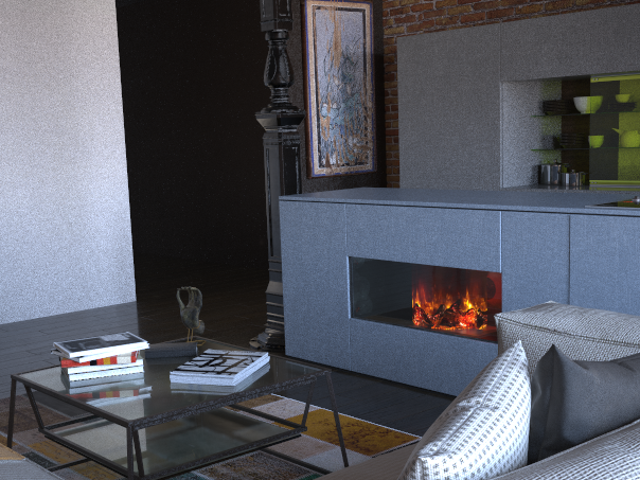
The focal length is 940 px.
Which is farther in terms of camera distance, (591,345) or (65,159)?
(65,159)

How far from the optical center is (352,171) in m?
7.99

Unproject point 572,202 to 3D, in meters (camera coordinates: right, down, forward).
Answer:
(0.98, -0.14, 3.74)

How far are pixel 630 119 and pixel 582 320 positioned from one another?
4.06 metres

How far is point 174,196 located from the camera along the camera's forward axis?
29.1ft

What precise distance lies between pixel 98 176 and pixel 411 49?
2.48 meters

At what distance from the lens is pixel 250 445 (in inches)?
113

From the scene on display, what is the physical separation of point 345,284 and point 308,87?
3450mm

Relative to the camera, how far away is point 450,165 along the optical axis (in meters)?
6.90

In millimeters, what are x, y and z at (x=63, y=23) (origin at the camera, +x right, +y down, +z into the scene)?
(-1697, -1426, 6193)

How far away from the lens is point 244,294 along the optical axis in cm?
682

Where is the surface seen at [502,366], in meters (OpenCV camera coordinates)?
(0.33, 0.23, 1.72)

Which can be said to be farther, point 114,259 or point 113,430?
point 114,259

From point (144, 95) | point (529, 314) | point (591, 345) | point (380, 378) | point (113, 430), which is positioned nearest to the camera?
point (591, 345)

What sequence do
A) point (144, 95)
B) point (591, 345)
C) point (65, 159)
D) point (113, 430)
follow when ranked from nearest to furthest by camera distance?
1. point (591, 345)
2. point (113, 430)
3. point (65, 159)
4. point (144, 95)

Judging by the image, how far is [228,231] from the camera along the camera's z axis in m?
8.30

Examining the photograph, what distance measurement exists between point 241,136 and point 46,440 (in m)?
4.73

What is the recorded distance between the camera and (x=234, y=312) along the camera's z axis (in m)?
6.15

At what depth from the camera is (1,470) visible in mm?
2211

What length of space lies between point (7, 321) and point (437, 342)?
3215mm

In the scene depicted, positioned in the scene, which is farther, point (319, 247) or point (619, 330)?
point (319, 247)

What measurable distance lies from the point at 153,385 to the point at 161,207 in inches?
248

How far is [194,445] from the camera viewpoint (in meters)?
2.95
